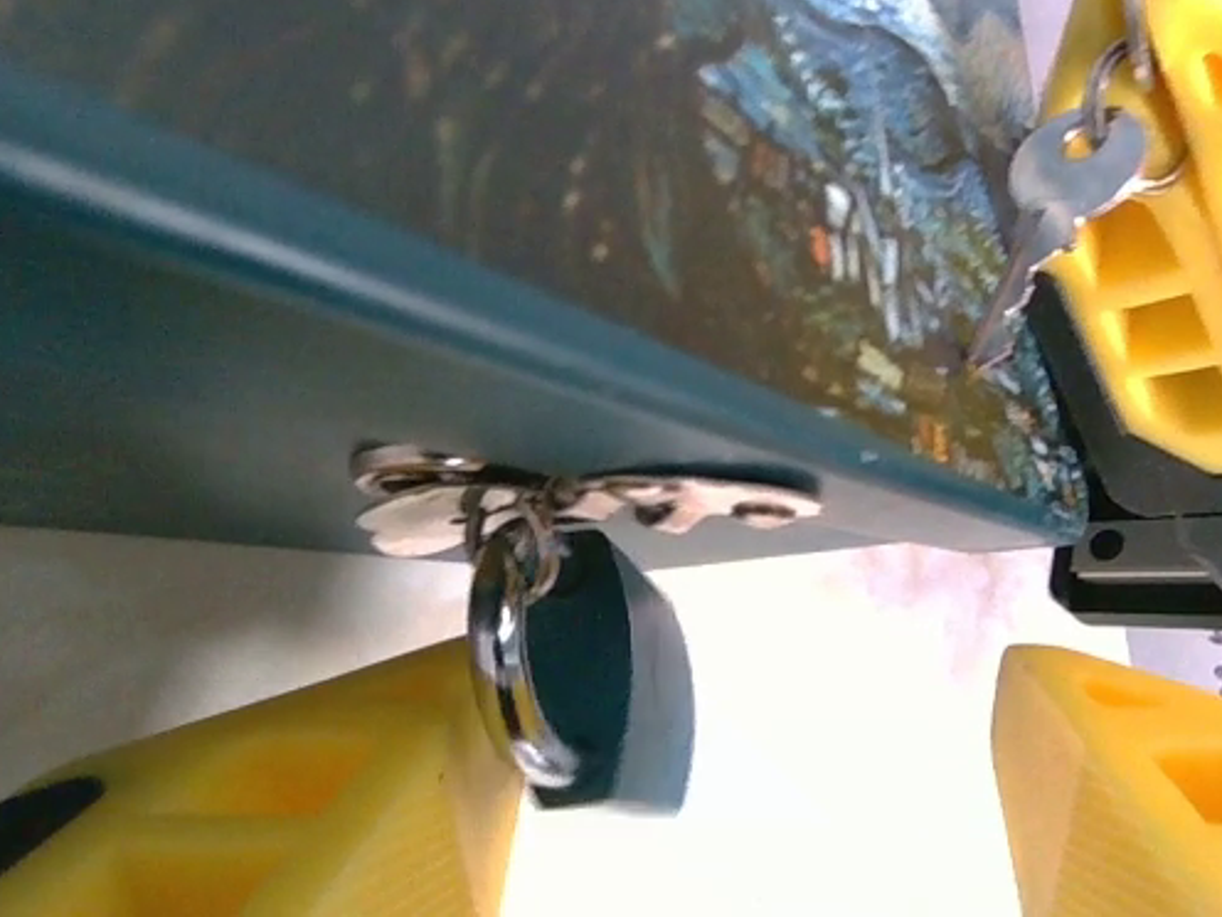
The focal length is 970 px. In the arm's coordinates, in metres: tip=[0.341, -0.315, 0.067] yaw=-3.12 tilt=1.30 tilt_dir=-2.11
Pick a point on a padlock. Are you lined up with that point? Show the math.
Padlock: at (599, 686)
Where the gripper would land, going straight down: (704, 691)
Offset right in the picture: about -0.017 m
Offset up in the picture: about -0.002 m
Picture right, in the arm's axes = (cos(yaw), sin(yaw)) = (cos(-3.12), sin(-3.12)) = (-1.000, -0.022)
Picture up, in the arm's axes = (-sin(yaw), cos(yaw)) = (0.022, -1.000)
Move = offset right * picture right + offset up * picture up = -0.017 * (-1.000, -0.022) + (-0.002) * (0.022, -1.000) = (0.017, 0.002) m
Target = tip + move = (0.341, -0.315) + (0.017, 0.002) = (0.358, -0.313) m
Distance to move = sqrt(0.017^2 + 0.002^2) = 0.017 m
Lined up (within 0.02 m)? 0.017 < 0.02, so yes
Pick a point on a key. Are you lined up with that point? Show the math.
Key: at (1060, 203)
Where the gripper would land, going straight down: (704, 691)
Offset right in the picture: about 0.004 m
Offset up in the picture: about 0.048 m
Picture right, in the arm's axes = (cos(yaw), sin(yaw)) = (cos(-3.12), sin(-3.12)) = (-1.000, -0.022)
Picture up, in the arm's axes = (-sin(yaw), cos(yaw)) = (0.022, -1.000)
Move = offset right * picture right + offset up * picture up = 0.004 * (-1.000, -0.022) + 0.048 * (0.022, -1.000) = (-0.003, -0.048) m
Target = tip + move = (0.341, -0.315) + (-0.003, -0.048) = (0.338, -0.363) m
Distance to move = sqrt((-0.003)^2 + (-0.048)^2) = 0.048 m
Lined up (within 0.02 m)? 0.048 >= 0.02, so no
